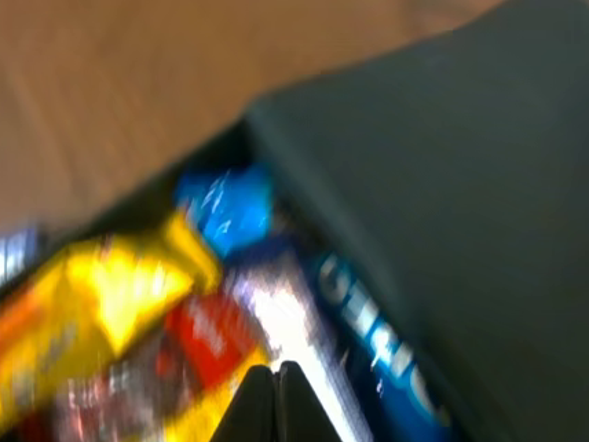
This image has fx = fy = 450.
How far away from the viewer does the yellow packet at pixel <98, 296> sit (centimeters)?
18.4
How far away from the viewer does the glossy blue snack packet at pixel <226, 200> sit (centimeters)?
20.0
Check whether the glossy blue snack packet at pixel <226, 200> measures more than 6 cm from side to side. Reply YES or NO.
NO
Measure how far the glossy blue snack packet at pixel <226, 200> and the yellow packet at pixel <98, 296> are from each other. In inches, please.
2.7
